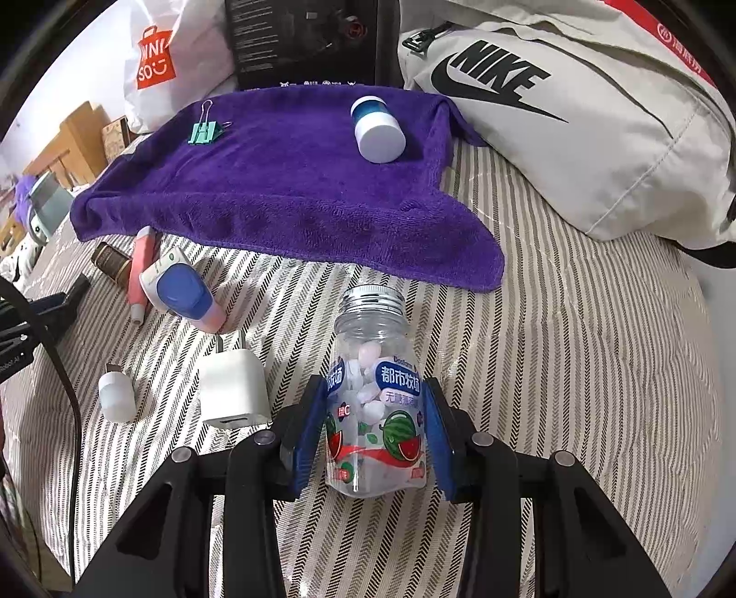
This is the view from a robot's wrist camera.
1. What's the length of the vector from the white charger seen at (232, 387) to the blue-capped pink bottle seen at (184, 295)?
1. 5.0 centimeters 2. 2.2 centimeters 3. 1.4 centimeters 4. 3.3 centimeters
1
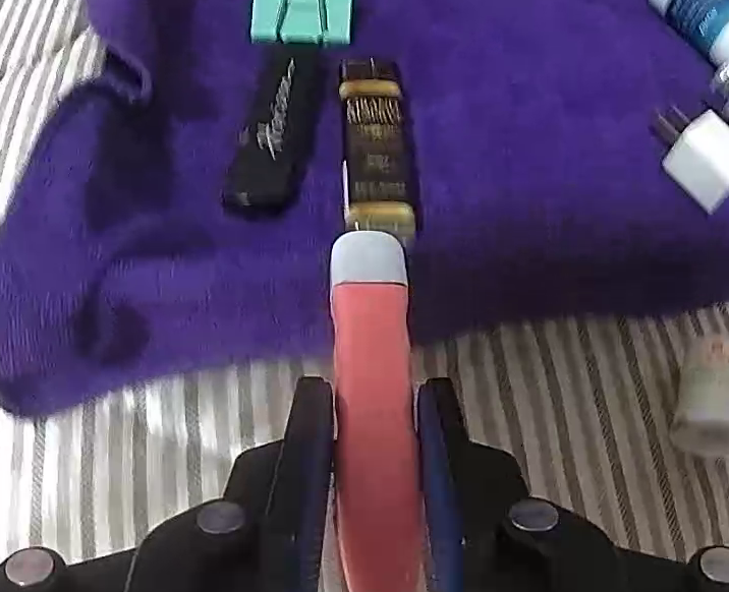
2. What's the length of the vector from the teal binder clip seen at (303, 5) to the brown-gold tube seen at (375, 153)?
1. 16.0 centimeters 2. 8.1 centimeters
2
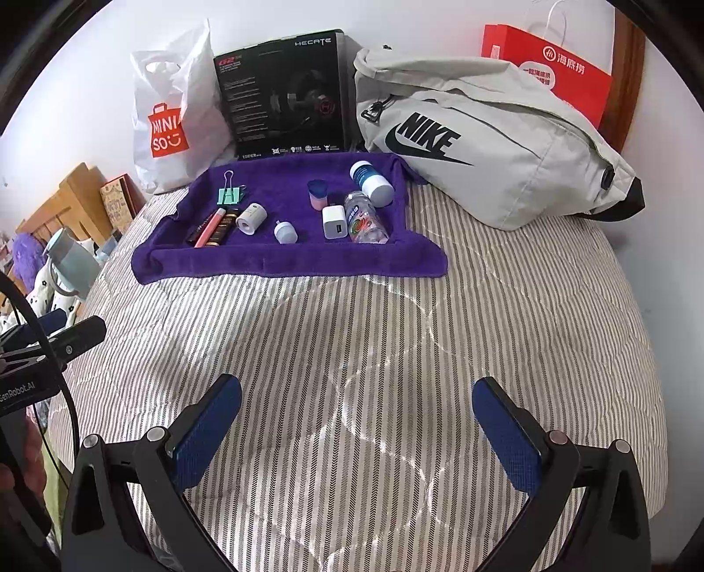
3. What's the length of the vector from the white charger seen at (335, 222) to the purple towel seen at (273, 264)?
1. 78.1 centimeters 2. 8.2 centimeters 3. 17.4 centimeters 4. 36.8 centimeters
2
